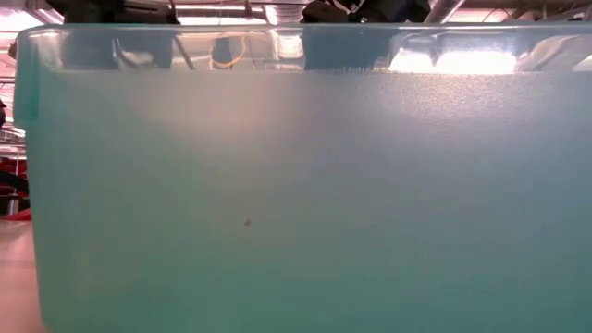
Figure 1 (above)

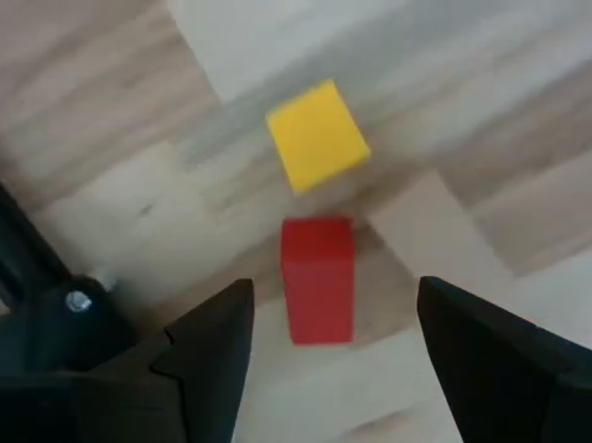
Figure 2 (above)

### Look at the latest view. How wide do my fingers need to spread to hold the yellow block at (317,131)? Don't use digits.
three centimetres

